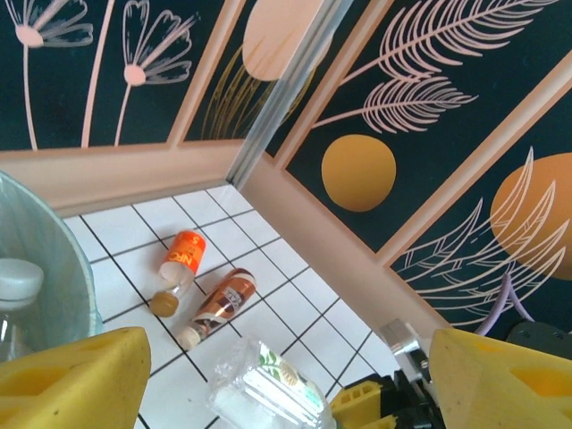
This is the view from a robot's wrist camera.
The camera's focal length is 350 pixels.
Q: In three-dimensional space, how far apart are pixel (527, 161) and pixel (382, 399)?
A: 0.524 m
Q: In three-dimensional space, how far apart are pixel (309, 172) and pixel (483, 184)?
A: 0.380 m
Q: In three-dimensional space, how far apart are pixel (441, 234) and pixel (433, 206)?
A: 0.063 m
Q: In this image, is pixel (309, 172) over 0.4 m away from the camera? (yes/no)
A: yes
